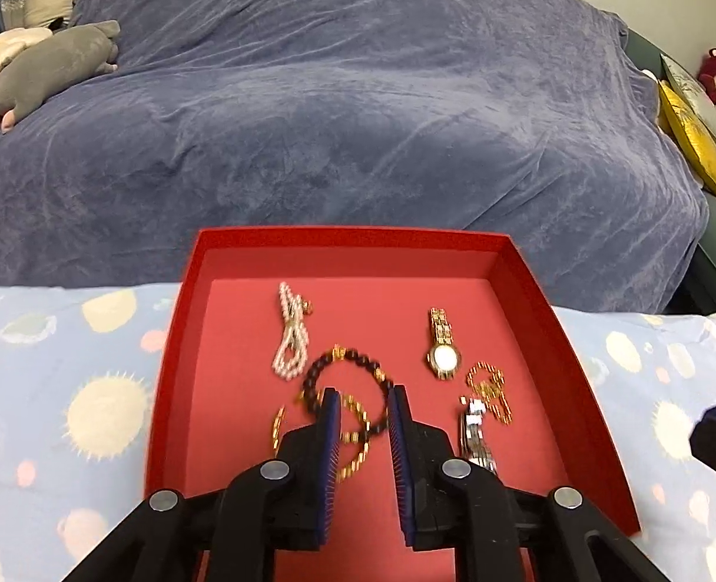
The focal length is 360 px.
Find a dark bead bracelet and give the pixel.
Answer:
[351,365]

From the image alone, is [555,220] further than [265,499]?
Yes

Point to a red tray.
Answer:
[542,346]

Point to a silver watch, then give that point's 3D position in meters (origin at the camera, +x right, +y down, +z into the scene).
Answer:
[475,433], at (0.071, 0.086, 0.201)

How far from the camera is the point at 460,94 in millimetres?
726

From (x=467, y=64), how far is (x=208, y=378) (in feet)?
3.269

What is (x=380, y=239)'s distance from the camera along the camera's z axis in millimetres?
268

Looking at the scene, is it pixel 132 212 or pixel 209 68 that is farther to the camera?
pixel 209 68

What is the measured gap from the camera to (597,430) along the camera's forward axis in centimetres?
16.9

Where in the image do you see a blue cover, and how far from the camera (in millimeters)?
(334,91), 625 millimeters

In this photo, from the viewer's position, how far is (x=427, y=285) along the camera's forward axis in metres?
0.295

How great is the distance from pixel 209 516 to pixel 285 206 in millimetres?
622

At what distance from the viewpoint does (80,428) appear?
6.75 inches

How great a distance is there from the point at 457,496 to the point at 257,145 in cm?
62.7

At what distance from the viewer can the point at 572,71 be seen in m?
0.866

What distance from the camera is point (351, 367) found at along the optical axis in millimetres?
235

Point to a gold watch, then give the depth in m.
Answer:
(443, 350), 0.241 m

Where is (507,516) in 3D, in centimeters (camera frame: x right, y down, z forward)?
(3.0, 4.5, 5.8)

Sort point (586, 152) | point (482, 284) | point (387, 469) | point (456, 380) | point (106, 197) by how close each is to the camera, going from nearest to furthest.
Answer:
point (387, 469) < point (456, 380) < point (482, 284) < point (106, 197) < point (586, 152)

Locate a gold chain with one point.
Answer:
[490,392]

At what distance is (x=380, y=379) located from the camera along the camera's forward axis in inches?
8.92

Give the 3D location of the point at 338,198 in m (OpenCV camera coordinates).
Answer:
(-0.035, -0.166, 0.645)

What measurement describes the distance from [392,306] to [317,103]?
48.3 centimetres
